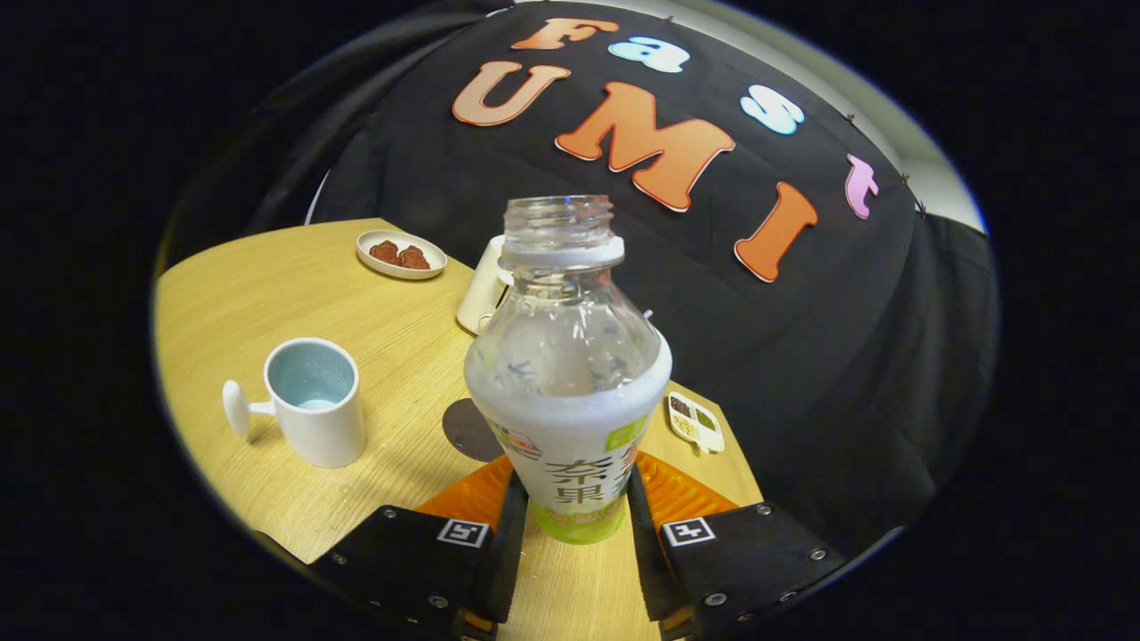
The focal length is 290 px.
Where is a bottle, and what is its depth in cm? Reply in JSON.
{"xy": [570, 384], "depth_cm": 6.7}
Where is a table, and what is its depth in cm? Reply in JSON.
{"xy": [373, 339], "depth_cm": 31.7}
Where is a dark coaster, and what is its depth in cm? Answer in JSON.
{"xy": [468, 432], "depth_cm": 28.4}
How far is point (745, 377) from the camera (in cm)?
69.1
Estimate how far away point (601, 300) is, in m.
0.075
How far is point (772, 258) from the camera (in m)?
0.565
